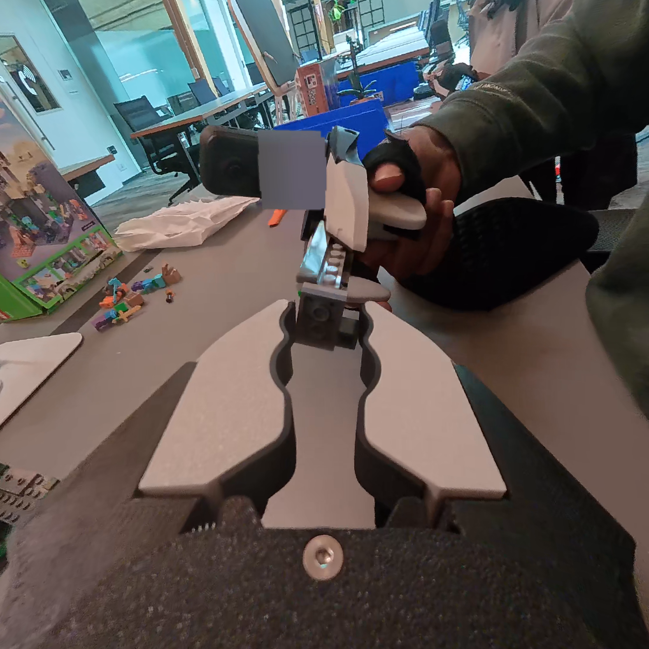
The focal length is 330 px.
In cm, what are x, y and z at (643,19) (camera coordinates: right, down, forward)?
(22.0, -21.0, 22.8)

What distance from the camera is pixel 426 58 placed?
212.5 centimetres

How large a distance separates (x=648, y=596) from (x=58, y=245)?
0.708 m

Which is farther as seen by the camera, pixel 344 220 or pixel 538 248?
pixel 538 248

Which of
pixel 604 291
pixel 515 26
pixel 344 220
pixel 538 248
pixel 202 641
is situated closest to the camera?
pixel 202 641

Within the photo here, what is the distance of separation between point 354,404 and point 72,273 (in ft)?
1.751

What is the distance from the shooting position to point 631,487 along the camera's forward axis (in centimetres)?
15.5

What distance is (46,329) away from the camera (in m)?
0.457

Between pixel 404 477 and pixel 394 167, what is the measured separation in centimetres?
16.6

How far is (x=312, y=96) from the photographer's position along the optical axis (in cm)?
94.3

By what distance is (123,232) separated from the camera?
2.136ft

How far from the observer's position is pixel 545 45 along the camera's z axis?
271mm

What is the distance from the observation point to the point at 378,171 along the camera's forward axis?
182mm

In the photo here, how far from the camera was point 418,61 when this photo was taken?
203.6cm

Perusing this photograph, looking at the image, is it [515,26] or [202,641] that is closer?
[202,641]

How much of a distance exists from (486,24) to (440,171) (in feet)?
3.037

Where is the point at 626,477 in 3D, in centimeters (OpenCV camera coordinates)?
(14.8, 7.5, 15.9)

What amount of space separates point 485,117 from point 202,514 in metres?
0.307

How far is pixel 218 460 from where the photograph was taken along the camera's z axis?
6.6cm

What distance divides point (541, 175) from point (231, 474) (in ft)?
3.997

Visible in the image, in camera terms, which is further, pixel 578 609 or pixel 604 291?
pixel 604 291

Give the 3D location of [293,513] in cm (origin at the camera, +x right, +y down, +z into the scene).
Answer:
(-1.8, 10.7, 18.7)

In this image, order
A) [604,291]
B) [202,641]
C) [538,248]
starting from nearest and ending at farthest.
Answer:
[202,641]
[604,291]
[538,248]
